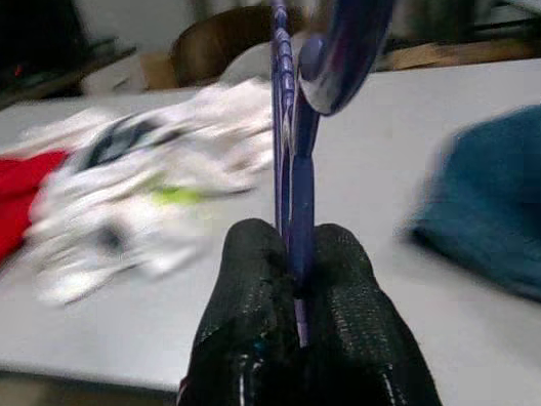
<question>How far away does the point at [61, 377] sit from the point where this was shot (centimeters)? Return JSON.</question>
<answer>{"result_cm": 26.3}</answer>
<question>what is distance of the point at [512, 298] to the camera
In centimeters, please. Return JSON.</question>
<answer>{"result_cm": 25.7}</answer>
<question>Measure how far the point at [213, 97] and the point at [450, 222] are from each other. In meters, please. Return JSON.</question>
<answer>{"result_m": 0.465}</answer>
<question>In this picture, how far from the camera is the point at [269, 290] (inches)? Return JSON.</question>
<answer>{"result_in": 2.6}</answer>
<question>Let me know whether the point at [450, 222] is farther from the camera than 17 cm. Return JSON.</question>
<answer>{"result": true}</answer>
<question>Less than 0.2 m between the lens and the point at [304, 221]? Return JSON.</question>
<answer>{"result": true}</answer>
